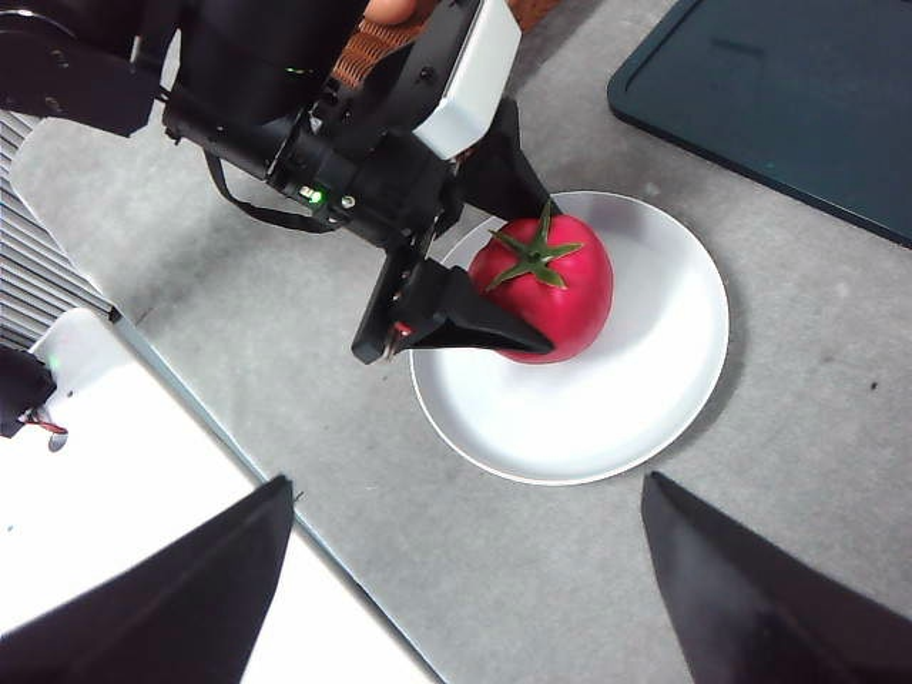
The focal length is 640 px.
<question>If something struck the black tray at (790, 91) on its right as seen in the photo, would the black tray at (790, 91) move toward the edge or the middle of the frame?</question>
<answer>the middle</answer>
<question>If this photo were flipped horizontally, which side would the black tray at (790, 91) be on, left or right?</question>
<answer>left</answer>
